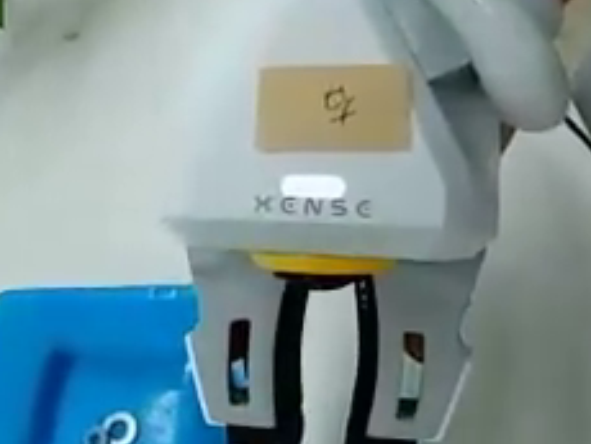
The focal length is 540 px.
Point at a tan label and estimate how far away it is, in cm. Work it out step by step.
Pixel: (319, 109)
Endpoints: (258, 109), (409, 109)
Apparent span = 409 - 258 = 151 px
True span ≈ 2.5 cm
Depth = focal length * true span / apparent span = 540 * 2.5 / 151 = 8.9 cm
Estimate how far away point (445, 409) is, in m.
0.155
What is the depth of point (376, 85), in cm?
8.6
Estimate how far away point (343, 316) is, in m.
0.278
